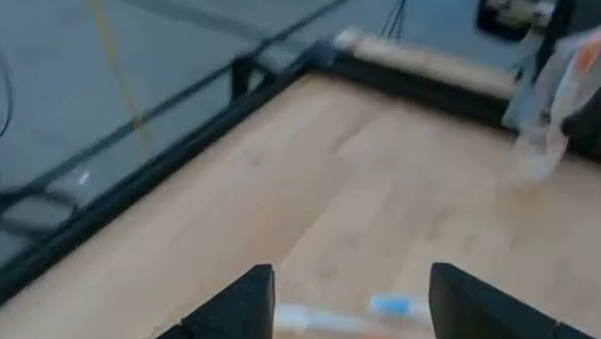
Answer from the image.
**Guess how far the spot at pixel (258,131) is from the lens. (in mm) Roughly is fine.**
approx. 561 millimeters

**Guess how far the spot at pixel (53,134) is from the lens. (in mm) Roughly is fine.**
approx. 1999 millimeters

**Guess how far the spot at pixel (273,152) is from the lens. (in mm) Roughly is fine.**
approx. 529 millimeters

